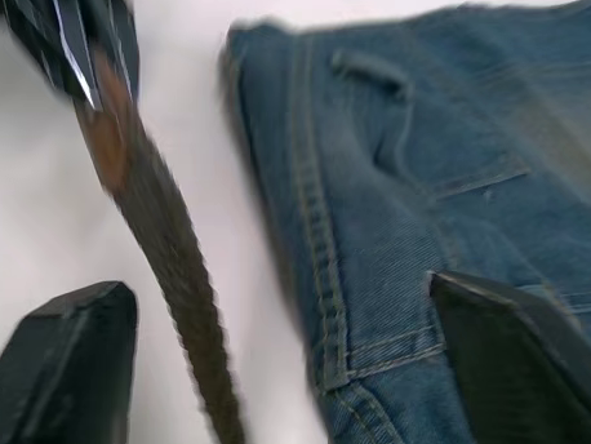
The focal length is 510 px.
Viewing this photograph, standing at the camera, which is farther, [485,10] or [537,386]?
[485,10]

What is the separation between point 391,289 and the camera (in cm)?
21.0

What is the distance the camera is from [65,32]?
163 millimetres

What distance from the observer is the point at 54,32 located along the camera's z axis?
0.533 feet

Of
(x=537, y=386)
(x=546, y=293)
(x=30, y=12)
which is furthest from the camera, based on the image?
(x=546, y=293)

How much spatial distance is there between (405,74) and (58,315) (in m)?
0.295

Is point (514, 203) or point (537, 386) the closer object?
point (537, 386)

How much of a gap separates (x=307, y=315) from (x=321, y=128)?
0.336 ft

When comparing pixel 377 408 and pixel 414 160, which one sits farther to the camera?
pixel 414 160

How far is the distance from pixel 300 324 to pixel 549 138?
19.6 cm

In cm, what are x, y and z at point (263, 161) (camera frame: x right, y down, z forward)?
(-1.6, -3.0, 25.3)

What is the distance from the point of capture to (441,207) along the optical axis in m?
0.255

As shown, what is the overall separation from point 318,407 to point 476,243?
0.345 feet

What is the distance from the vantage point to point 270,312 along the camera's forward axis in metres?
0.218

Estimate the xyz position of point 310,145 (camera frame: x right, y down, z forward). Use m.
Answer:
(0.006, -0.038, 0.253)

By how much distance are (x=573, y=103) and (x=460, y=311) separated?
304 mm

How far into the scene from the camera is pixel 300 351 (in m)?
0.209

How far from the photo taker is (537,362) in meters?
0.068

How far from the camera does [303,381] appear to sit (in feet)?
0.661

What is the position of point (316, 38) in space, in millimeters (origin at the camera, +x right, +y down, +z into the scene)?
(13, -118, 335)

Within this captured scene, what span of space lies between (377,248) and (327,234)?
22mm

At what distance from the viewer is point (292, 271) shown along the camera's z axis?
0.721ft

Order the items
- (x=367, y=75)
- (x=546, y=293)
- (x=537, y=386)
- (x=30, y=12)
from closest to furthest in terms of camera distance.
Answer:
(x=537, y=386), (x=30, y=12), (x=546, y=293), (x=367, y=75)
